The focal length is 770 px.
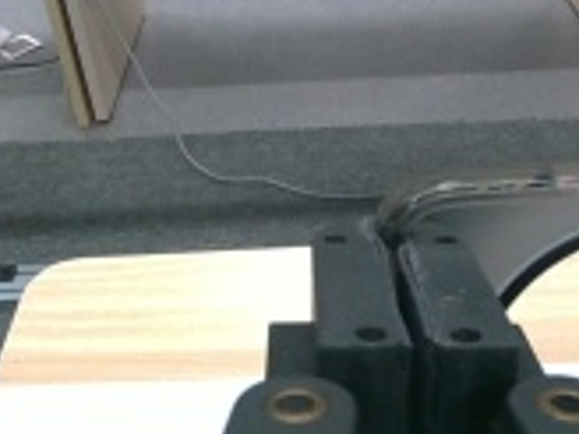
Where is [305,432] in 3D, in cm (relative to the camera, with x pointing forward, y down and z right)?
(6.7, 1.9, 0.1)

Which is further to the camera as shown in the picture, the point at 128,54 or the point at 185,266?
the point at 128,54

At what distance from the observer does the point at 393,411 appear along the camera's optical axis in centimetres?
8.0

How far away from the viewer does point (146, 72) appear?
6.196 ft

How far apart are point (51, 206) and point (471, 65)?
3.301 ft

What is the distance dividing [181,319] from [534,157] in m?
1.294

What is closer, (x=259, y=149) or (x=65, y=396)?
(x=65, y=396)

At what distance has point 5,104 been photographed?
1804 millimetres

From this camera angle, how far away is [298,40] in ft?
6.447

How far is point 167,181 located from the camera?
5.037 feet

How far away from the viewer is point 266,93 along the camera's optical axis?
5.839ft

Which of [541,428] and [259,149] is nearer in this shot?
[541,428]

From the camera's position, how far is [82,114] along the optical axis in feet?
5.570

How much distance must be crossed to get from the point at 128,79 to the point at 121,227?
55.6 centimetres

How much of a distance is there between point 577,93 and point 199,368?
1.559 metres

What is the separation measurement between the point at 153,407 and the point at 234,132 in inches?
54.60

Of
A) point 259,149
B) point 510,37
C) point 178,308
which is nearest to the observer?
point 178,308

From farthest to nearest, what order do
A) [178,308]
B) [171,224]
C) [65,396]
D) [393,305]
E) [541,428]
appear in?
[171,224] > [178,308] > [65,396] > [393,305] > [541,428]

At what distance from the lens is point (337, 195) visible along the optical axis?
1.460 meters

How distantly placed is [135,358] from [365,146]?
4.213 ft

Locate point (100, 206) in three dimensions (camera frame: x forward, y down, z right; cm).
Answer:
(148.7, -2.0, -36.1)

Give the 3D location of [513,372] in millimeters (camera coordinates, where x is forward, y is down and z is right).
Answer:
(77, 16, 23)

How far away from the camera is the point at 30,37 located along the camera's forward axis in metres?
2.041
